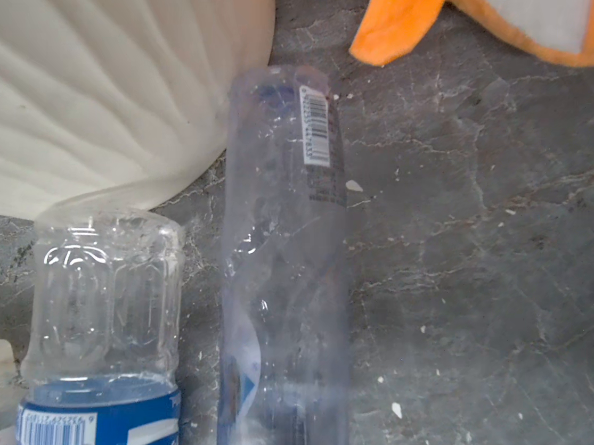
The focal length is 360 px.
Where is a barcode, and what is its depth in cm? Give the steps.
Location: (54, 435)
Edges: (19, 440), (95, 443)
Size in the image = sqrt((95 - 19)^2 + (443 - 440)^2) = 76 px
Physical size: about 2.9 cm
Depth = focal length * physical size / size in the image = 360 * 2.9 / 76 = 13.7 cm
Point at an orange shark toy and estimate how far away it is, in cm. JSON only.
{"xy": [587, 2], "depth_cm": 11.8}
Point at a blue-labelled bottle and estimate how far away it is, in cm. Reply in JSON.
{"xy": [100, 361], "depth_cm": 13.8}
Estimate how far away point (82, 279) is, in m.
0.139
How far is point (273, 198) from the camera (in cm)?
13.9
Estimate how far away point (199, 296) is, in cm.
19.4
